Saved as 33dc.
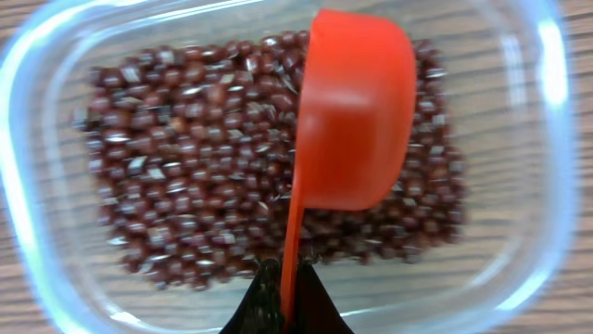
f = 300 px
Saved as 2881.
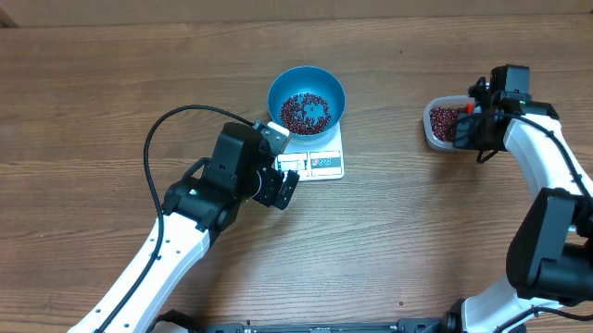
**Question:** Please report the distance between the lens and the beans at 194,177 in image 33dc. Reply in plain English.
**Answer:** 114 millimetres or so.

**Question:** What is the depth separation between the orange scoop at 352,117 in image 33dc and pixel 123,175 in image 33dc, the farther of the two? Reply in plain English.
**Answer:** Pixel 123,175 in image 33dc sits 25 millimetres further back.

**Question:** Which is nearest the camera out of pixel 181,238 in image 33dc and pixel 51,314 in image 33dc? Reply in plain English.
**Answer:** Closer: pixel 181,238 in image 33dc

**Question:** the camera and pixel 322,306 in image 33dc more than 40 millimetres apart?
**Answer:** Yes.

